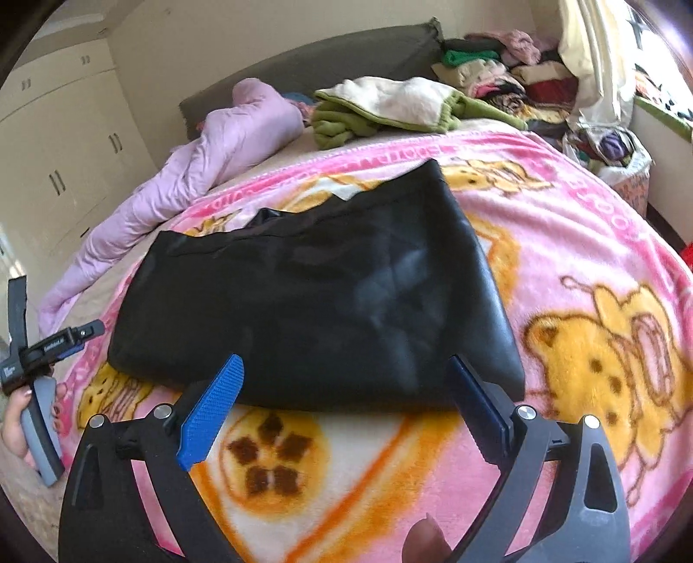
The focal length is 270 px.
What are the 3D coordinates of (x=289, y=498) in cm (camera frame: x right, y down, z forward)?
(-3.8, 14.6, 13.5)

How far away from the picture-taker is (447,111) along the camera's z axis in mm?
668

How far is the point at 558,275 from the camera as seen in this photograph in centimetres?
20.4

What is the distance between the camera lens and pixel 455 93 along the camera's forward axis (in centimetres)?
76.5

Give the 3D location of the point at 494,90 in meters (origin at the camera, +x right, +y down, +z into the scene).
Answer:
(0.839, -1.080, 1.005)

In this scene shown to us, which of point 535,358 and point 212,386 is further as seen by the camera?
point 535,358

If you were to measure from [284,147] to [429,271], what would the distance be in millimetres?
1124

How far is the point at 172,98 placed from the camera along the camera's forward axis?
1.68 metres

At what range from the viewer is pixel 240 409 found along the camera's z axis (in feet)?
0.66

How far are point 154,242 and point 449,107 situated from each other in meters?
0.88

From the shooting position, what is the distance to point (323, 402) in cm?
16.5

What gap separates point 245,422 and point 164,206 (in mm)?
895

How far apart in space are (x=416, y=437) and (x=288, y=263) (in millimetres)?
193

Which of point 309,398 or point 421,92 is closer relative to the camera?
point 309,398

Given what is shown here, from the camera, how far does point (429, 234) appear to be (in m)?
0.23

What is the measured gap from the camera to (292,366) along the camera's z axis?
18.1cm

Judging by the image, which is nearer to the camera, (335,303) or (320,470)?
(320,470)

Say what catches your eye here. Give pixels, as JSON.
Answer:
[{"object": "pink cartoon blanket", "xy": [585, 260]}]
